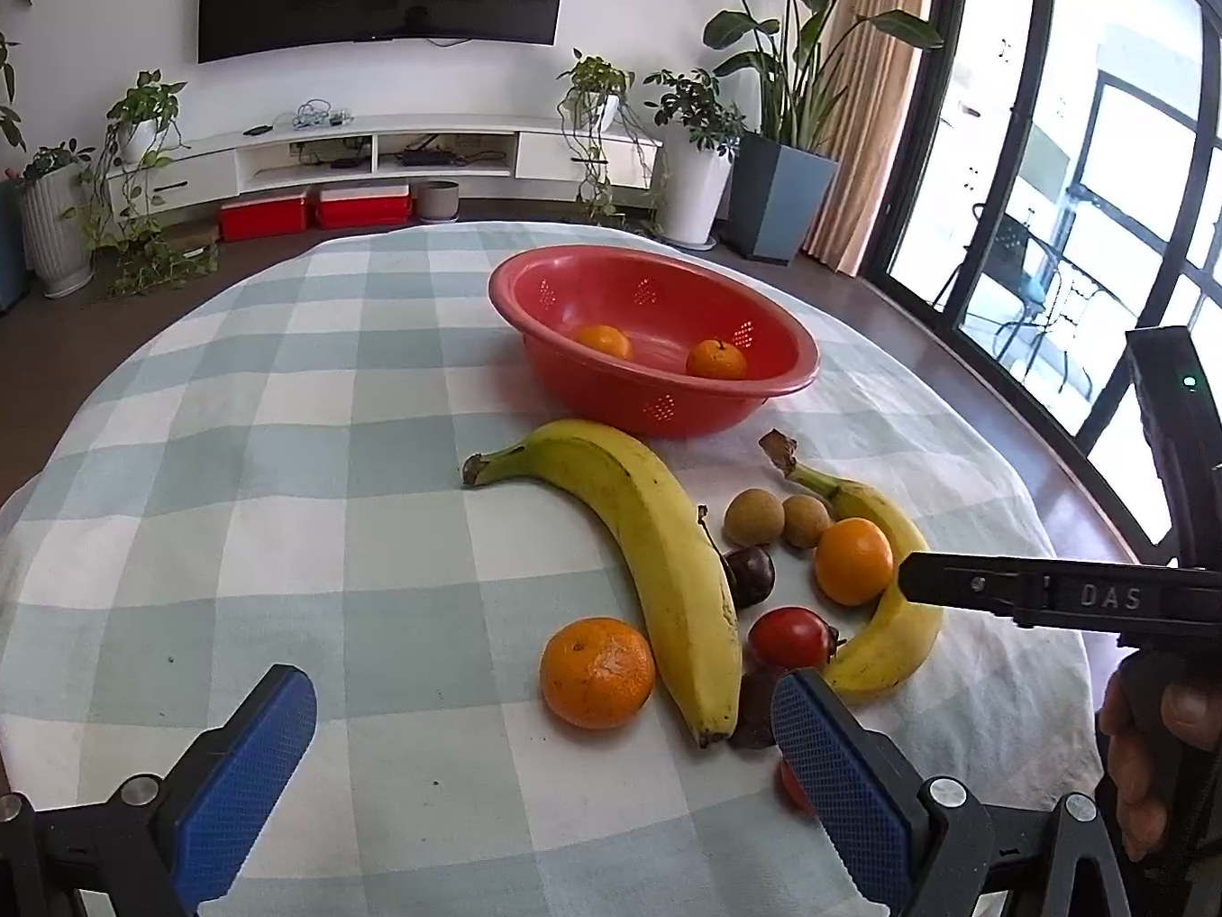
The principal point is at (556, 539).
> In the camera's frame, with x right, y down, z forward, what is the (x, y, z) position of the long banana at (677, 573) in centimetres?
(4.8, 2.1, 19.7)
